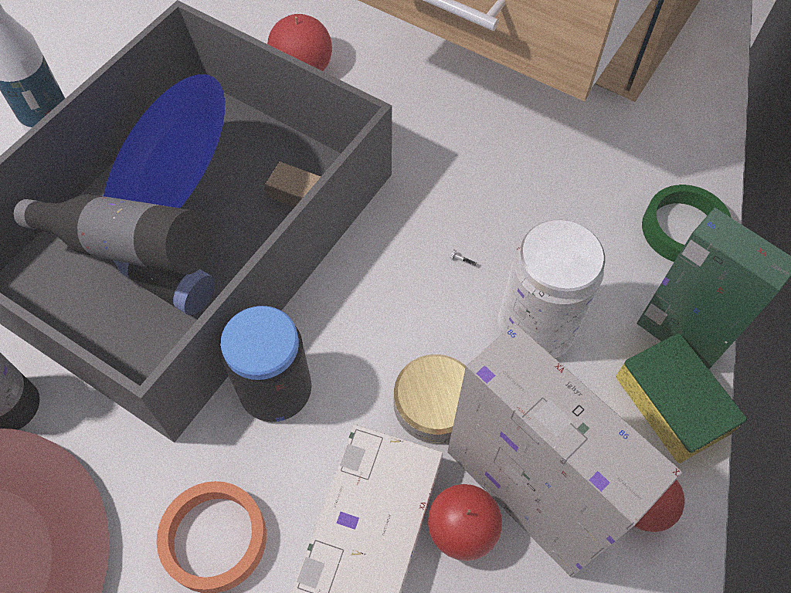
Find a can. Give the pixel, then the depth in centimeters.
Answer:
(429, 397), 76.4 centimeters

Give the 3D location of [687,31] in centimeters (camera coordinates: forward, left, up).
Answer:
(106.3, -39.9, 36.3)

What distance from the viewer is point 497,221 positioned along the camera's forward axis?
35.75 inches

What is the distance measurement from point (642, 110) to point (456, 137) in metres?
0.244

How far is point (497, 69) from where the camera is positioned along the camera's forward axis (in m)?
1.026

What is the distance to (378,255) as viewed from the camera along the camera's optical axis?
0.885 m

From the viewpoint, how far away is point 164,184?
83.5 cm

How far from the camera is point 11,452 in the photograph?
0.756 meters

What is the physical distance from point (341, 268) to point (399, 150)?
18.3cm

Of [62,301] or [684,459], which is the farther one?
[62,301]

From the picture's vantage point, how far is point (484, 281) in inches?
34.21

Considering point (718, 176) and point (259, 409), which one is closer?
point (259, 409)

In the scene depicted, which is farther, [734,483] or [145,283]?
[734,483]

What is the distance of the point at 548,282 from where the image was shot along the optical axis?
2.272ft

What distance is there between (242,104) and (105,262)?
0.271 metres

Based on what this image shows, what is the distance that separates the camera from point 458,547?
26.77 inches

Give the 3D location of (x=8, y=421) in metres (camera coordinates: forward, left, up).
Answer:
(0.761, 0.379, -0.123)

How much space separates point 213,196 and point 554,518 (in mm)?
535
